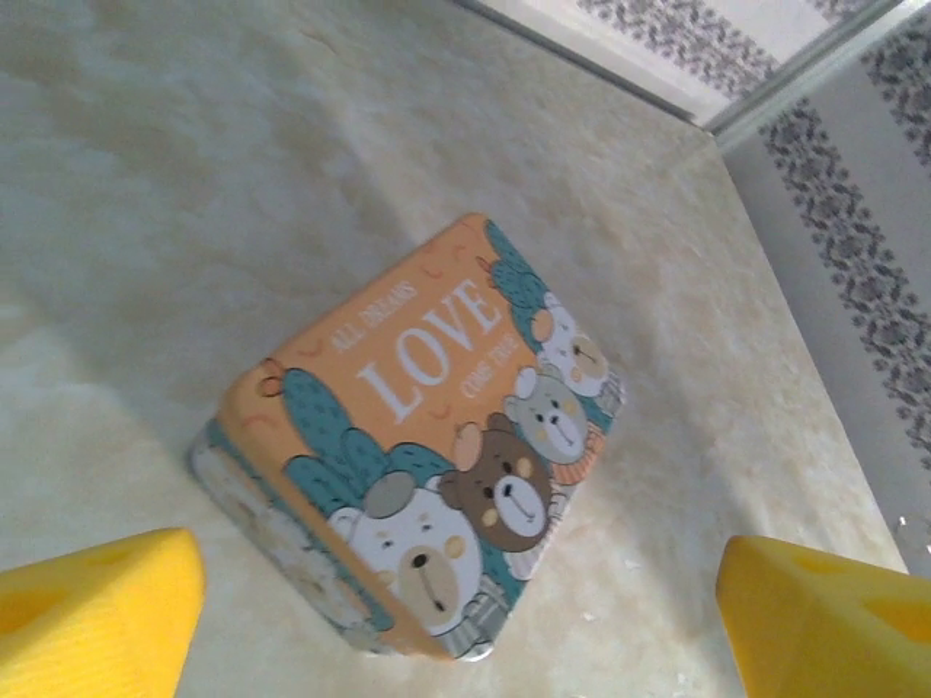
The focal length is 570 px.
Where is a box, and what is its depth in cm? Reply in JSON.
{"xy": [402, 457], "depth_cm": 21.0}
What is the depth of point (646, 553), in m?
0.374
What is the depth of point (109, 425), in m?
0.223
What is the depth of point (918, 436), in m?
0.647
